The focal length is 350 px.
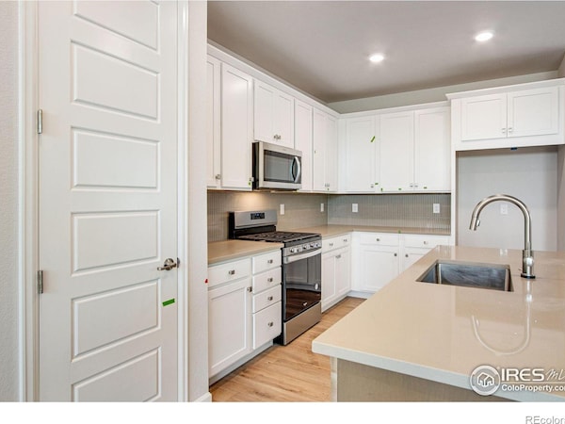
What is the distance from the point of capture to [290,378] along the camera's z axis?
243cm

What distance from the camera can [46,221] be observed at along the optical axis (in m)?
1.35

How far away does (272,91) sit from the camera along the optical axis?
10.6 ft

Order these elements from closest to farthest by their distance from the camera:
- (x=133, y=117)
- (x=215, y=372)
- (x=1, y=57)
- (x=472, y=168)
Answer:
(x=1, y=57) < (x=133, y=117) < (x=215, y=372) < (x=472, y=168)

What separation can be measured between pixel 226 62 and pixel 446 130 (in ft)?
8.78

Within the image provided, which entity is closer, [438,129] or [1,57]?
[1,57]

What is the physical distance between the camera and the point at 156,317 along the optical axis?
178 cm

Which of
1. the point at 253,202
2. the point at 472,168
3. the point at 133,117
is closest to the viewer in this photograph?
the point at 133,117

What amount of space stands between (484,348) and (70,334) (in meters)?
1.47

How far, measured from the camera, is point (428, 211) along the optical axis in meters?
4.45

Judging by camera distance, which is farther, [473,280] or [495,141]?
[495,141]

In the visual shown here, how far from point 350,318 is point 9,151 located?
1.29 meters

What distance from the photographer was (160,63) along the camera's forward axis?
1.78 meters

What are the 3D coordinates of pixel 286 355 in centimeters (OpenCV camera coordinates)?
(3, 114, 278)

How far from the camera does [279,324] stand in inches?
115

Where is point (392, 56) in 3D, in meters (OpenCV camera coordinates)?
(1.07, -1.51, 3.41)

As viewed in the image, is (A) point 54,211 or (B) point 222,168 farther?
(B) point 222,168

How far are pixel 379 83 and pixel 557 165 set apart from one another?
6.90 ft

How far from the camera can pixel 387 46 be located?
3.20m

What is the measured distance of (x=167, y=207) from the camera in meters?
1.82

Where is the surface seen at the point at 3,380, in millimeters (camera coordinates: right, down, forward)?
(-978, 589, 1239)

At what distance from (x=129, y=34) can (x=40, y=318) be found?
50.6 inches

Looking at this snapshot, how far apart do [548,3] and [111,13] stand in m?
2.87
